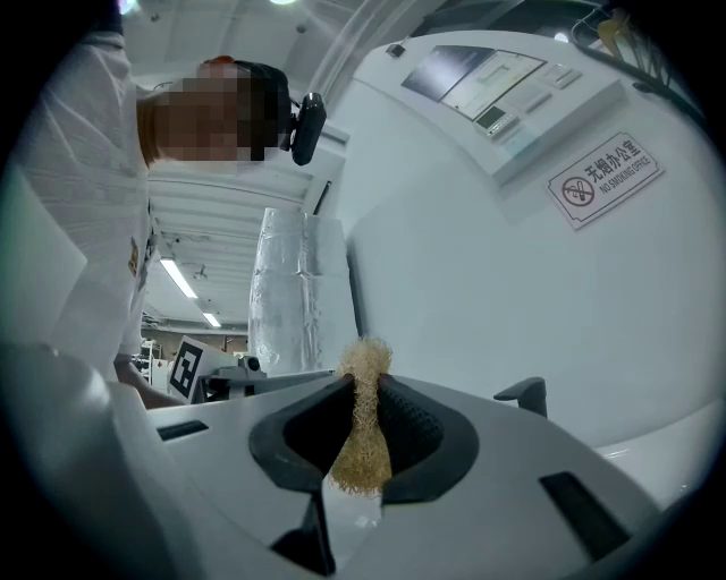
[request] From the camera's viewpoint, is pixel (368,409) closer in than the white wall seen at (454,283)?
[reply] yes
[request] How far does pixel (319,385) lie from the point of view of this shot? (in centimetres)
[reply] 8.9 centimetres
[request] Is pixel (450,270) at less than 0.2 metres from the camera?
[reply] no
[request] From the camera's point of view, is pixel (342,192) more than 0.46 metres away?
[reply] yes
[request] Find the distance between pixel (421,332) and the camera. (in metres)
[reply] 0.447 metres
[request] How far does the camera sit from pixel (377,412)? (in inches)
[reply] 3.7 inches
